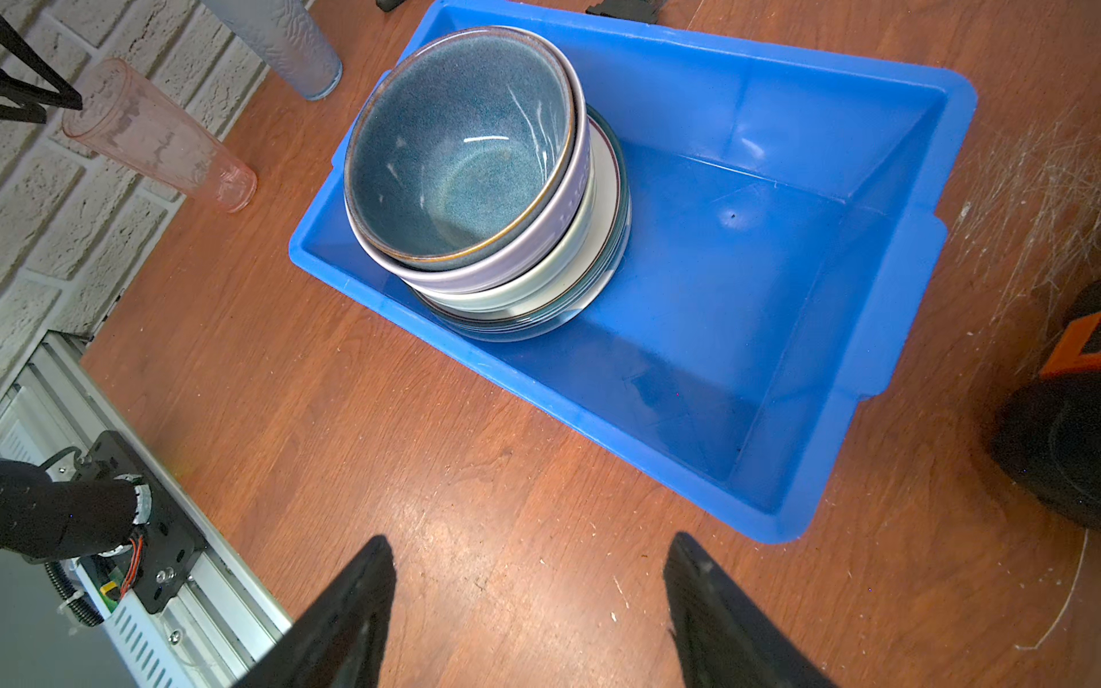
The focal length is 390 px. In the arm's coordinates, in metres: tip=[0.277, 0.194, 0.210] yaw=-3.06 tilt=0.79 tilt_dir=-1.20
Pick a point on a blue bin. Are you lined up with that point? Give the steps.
Blue bin: at (713, 371)
Where the gripper would land if it went straight down: (601, 486)
Offset right in the picture: about 0.084 m
Offset up in the picture: about 0.074 m
Picture right, in the arm's axes = (cos(yaw), sin(yaw)) = (cos(-3.06), sin(-3.06)) = (-0.997, -0.082)
Picture up, in the arm's axes = (-sin(yaw), cos(yaw)) = (0.082, -0.997)
Move = offset right * picture right + offset up * picture up = 0.084 * (-0.997, -0.082) + 0.074 * (0.082, -0.997) = (-0.078, -0.081) m
Goal = tip + move = (0.277, 0.194) + (-0.078, -0.081) = (0.199, 0.113) m
Length of the move = sqrt((-0.078)^2 + (-0.081)^2) = 0.112 m
Lined up (within 0.02 m)? 0.112 >= 0.02, so no
